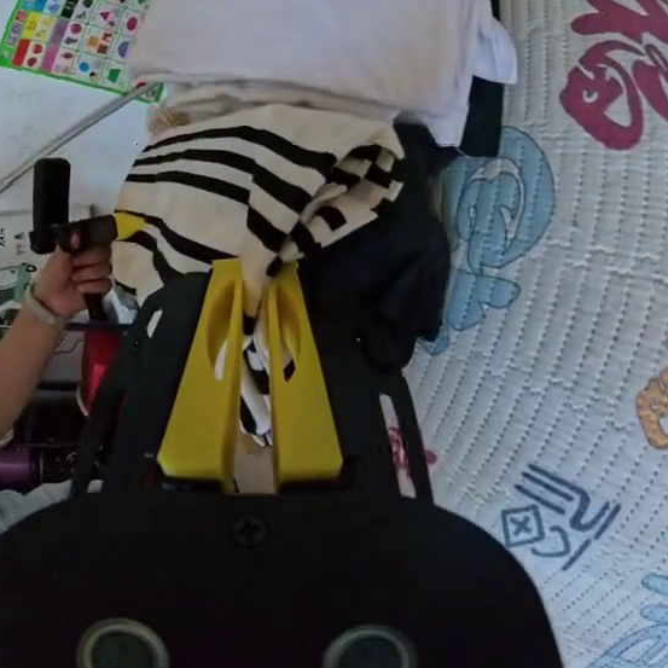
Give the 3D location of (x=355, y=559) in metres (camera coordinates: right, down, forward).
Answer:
(0.005, 0.036, 0.050)

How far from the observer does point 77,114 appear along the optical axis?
77.6 cm

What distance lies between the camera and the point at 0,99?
0.570 metres

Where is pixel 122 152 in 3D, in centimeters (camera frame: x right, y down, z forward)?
(-75.9, -65.1, 94.8)

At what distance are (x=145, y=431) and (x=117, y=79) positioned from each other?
53.94 inches

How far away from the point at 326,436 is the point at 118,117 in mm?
1352

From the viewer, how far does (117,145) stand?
36.35 inches

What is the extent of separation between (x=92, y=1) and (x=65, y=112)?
448 millimetres

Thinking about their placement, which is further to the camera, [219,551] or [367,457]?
[367,457]

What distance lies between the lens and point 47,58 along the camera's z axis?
23.77 inches

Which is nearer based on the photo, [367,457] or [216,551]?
[216,551]

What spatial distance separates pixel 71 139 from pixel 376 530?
1374 mm

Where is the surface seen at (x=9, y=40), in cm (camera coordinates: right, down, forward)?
(-105.4, -96.1, 47.4)

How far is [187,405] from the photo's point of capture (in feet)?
0.225

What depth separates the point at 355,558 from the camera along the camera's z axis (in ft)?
0.163

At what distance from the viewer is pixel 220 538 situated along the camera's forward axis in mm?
47

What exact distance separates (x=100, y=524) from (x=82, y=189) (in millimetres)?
1343

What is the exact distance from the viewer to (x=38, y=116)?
2.266ft

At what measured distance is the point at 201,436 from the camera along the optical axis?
65 mm
